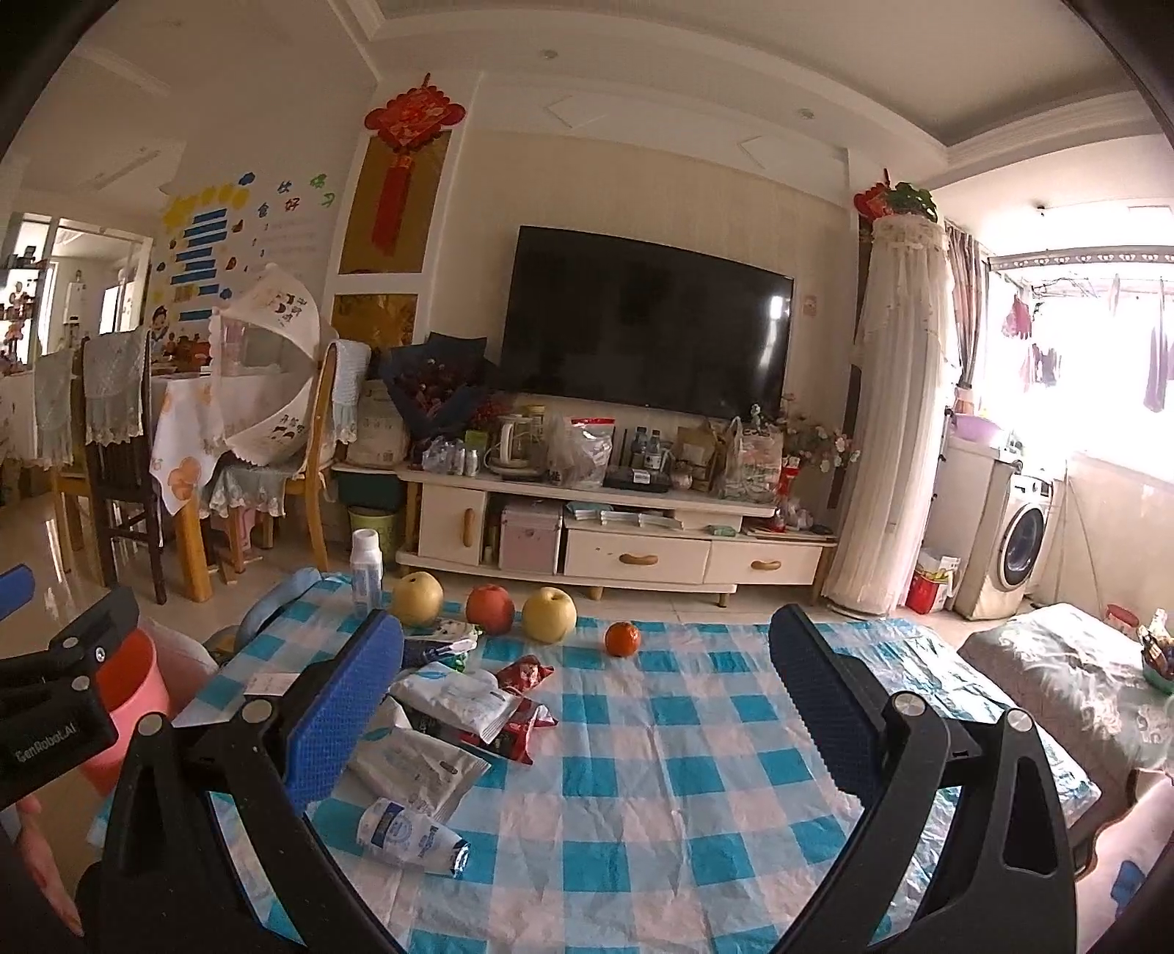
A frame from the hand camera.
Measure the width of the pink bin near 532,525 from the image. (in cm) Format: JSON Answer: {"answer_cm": 21.2}
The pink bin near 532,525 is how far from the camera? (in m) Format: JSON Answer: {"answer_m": 1.604}
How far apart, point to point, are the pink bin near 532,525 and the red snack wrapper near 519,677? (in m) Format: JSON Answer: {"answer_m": 1.098}
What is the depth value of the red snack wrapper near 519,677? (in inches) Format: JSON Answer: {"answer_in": 20.4}
